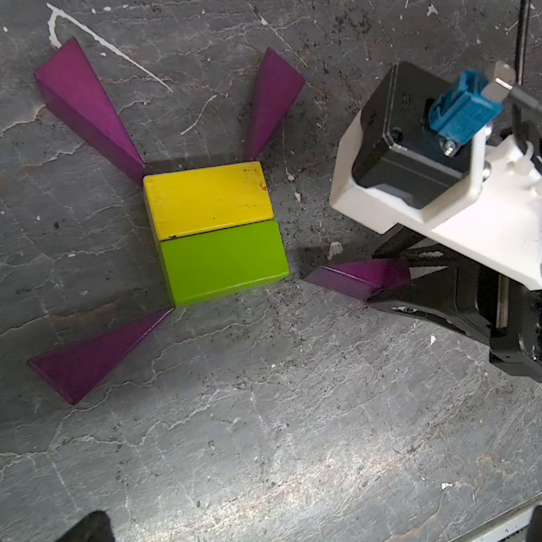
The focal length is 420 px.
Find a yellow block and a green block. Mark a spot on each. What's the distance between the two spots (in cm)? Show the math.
Yellow block: pixel (199, 201), depth ≈ 20.6 cm
Green block: pixel (215, 263), depth ≈ 20.6 cm
Difference across the image ≈ 3.0 cm
Depth difference = 20.6 - 20.6 = 0.0 cm
Total distance = √(difference across the image² + depth difference²) = √(3.0² + 0.0²) = 3.0 cm
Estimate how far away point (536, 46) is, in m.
0.36
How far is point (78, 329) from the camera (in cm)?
20.7
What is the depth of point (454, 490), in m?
0.28
